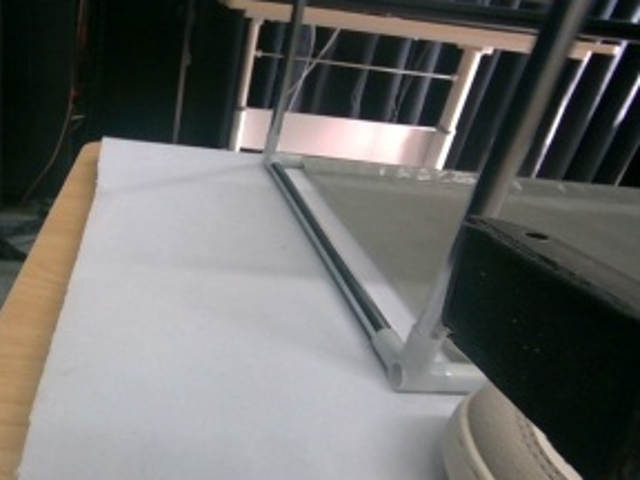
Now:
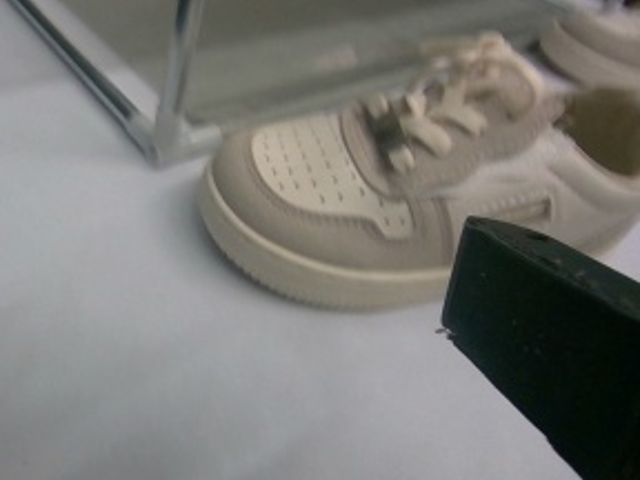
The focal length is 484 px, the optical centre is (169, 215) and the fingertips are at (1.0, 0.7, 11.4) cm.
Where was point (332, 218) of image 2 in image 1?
out of view
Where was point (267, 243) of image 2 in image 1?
out of view
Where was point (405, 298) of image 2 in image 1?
out of view
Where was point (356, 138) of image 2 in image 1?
out of view
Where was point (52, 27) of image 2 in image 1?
[322, 234]
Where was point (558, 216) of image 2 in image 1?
out of view
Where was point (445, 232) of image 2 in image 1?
out of view
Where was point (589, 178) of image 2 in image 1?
out of view
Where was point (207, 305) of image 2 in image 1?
out of view
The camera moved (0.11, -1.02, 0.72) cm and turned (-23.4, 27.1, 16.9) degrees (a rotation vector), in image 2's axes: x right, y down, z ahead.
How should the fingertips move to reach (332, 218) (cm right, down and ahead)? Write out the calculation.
In image 1: out of view, so can't triangulate
Depth ≈ 16.0 cm
Right of the camera = (x − centre x) × depth / focal length = (332 − 169) × 16.0 / 484 = 5.4 cm
Down from the camera = (y − centre y) × depth / focal length = (218 − 215) × 16.0 / 484 = 0.1 cm
From the fingertips = (right, down, depth) − fingertips = (5.4, 0.1, 16.0) − (1.0, 0.7, 11.4) = (4.4, -0.6, 4.6) cm
Would closing now pinch that exact spot? no
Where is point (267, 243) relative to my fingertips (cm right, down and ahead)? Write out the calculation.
In image 1: out of view, so can't triangulate
Depth ≈ 16.2 cm
Right of the camera = (x − centre x) × depth / focal length = (267 − 169) × 16.2 / 484 = 3.3 cm
Down from the camera = (y − centre y) × depth / focal length = (243 − 215) × 16.2 / 484 = 0.9 cm
From the fingertips = (right, down, depth) − fingertips = (3.3, 0.9, 16.2) − (1.0, 0.7, 11.4) = (2.3, 0.2, 4.8) cm
Would closing now pinch that exact spot? no
